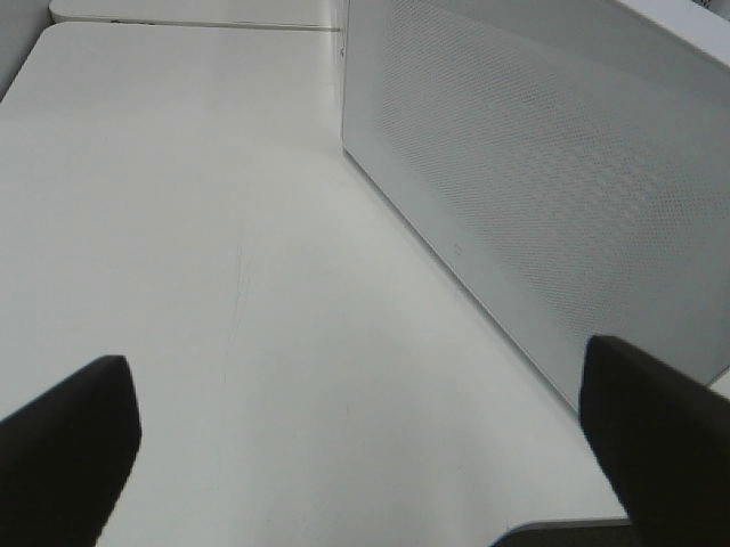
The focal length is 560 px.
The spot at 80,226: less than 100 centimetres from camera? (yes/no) yes
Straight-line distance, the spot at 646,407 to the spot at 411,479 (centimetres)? It's about 27.9 centimetres.
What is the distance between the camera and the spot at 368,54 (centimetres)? About 44.5 centimetres from the camera.
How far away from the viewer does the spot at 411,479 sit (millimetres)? Depth: 352 millimetres.
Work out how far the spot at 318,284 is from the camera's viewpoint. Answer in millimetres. The spot at 318,284 sits about 447 millimetres away.
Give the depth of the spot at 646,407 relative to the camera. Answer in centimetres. I'd say 9.8 centimetres.
